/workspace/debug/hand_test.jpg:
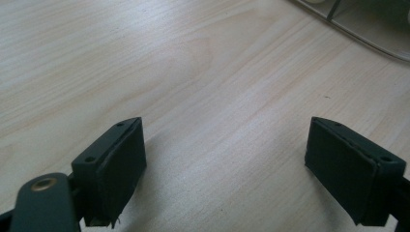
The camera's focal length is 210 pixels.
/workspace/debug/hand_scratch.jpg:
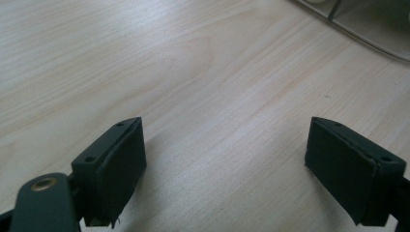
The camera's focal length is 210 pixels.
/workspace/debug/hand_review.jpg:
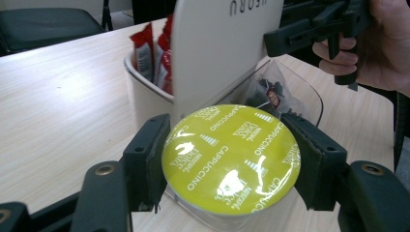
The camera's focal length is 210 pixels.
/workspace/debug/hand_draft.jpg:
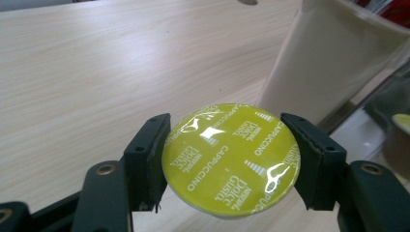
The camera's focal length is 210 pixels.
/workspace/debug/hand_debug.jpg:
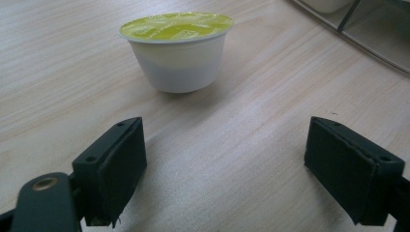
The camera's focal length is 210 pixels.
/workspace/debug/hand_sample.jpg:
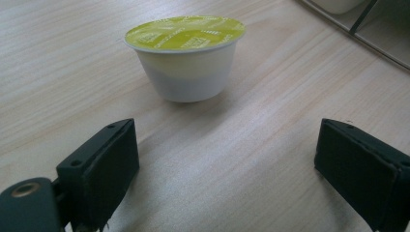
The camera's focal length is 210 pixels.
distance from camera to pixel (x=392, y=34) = 5.4 inches
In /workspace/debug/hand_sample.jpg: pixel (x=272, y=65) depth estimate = 5.1 inches
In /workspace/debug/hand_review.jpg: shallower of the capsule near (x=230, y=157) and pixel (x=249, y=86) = the capsule near (x=230, y=157)
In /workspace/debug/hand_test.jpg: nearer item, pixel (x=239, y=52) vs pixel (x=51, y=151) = pixel (x=51, y=151)
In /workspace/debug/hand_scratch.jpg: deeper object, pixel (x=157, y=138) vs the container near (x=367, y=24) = the container near (x=367, y=24)
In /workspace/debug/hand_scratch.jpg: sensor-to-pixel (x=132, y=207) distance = 3.6 inches
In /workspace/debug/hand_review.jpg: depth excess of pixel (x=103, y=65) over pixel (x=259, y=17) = 8.3 inches
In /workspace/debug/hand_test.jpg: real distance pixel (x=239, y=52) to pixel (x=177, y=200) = 3.8 inches
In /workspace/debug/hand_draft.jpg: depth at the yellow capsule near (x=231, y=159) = 2.9 inches
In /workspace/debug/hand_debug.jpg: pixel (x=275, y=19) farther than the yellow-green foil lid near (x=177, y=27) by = 2.4 inches
